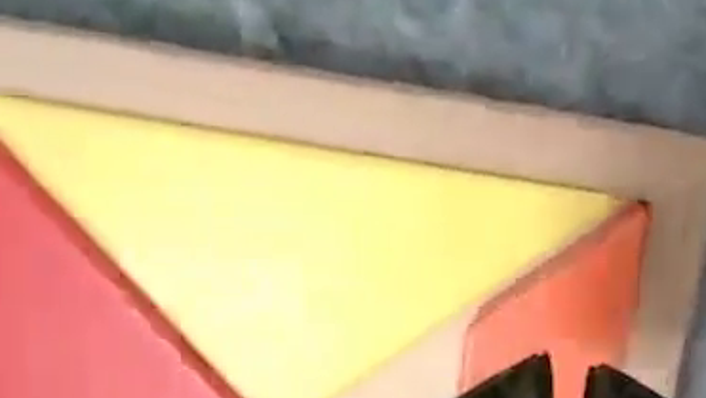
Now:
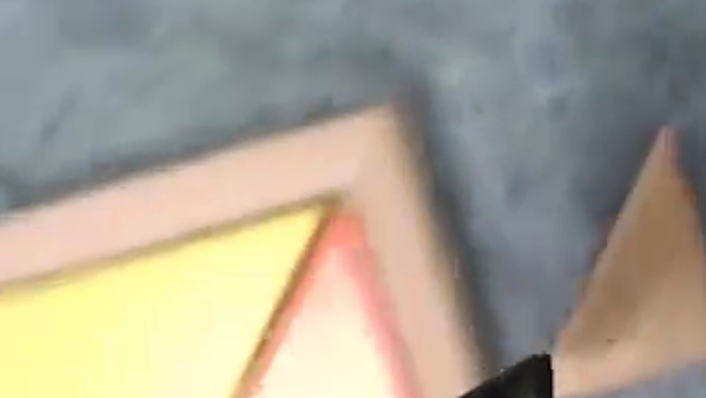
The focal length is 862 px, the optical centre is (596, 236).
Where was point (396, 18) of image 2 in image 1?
out of view
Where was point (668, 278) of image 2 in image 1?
out of view
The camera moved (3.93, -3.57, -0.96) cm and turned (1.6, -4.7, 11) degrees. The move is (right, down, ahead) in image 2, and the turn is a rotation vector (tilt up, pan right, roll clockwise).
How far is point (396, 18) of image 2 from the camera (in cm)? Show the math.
In image 1: out of view, so can't triangulate
Depth ≈ 12.9 cm
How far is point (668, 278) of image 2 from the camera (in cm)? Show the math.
In image 1: out of view, so can't triangulate
Depth ≈ 13.0 cm
